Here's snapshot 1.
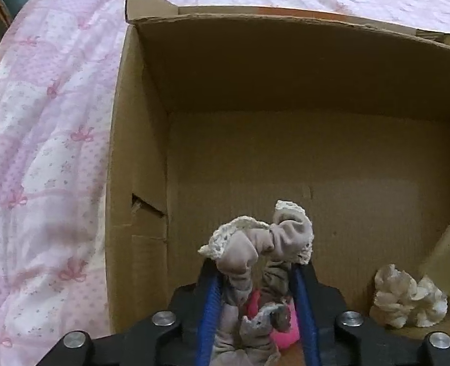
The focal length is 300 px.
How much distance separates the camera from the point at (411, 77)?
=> approximately 16.7 cm
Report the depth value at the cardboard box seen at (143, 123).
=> approximately 15.7 cm
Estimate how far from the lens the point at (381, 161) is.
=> approximately 22.2 cm
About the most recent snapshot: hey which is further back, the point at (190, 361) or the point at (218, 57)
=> the point at (218, 57)
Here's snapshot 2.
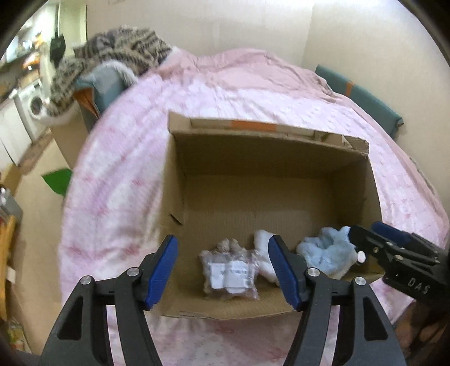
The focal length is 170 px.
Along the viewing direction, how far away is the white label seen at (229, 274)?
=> approximately 17.9 cm
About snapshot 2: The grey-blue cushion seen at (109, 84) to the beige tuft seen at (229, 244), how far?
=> approximately 51.8 cm
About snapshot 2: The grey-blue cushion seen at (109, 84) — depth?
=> approximately 34.5 cm
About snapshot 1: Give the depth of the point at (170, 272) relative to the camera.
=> approximately 20.3 cm
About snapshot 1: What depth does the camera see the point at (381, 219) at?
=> approximately 21.1 cm
